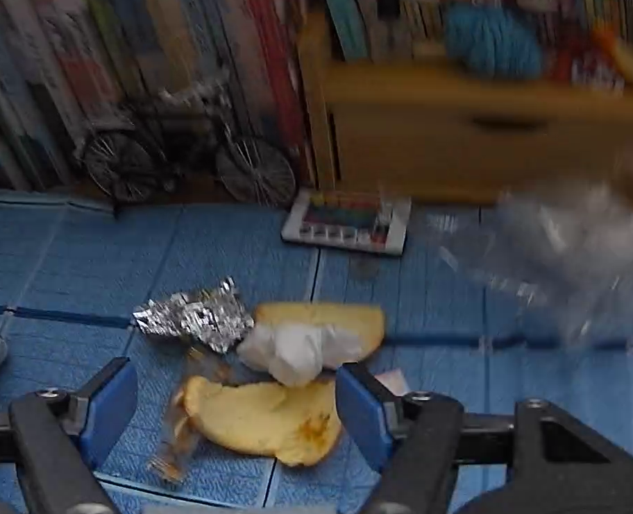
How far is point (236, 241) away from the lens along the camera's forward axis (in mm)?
367

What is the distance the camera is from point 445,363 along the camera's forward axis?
288mm

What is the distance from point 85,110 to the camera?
37.7 centimetres

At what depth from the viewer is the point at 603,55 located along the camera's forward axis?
29.8 cm

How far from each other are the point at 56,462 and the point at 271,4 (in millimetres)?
283

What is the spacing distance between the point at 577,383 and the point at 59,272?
368 mm

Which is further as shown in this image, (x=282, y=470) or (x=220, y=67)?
(x=220, y=67)

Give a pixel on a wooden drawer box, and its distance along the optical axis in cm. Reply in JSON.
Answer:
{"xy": [488, 141], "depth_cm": 32.9}

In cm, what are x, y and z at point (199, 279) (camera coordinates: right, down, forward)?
(-8.0, 1.5, 34.8)

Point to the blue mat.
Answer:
[597,419]

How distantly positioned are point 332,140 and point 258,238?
8.7cm

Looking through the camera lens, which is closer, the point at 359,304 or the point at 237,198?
the point at 359,304

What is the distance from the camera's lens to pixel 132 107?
358mm

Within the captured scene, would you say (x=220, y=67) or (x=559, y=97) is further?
(x=220, y=67)

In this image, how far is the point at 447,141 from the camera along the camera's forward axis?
0.336 m

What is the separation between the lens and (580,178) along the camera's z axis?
12.99 inches

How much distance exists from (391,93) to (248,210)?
13.8 centimetres

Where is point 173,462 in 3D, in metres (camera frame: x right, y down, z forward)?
(-0.073, 0.111, 0.253)

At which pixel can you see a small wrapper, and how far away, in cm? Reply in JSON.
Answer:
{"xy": [177, 440], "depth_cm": 25.5}

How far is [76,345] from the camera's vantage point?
0.319m

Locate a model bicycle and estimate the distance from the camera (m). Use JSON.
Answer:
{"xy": [177, 149], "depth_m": 0.372}
